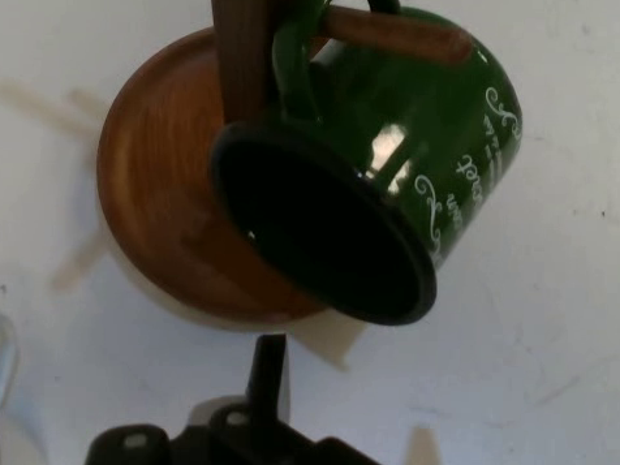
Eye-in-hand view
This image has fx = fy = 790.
distance from camera to the point at 563,228? Answer in millimeters. Answer in JSON.

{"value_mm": 372}

distance from camera to the point at 608,120? Answer in millimeters. Answer in JSON.

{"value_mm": 394}

distance from camera to the point at 39,310? Answer in millimeters. Answer in JSON.

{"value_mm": 351}

distance from camera to the point at 73,444? Answer in millimeters. Answer in JSON.

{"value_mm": 331}

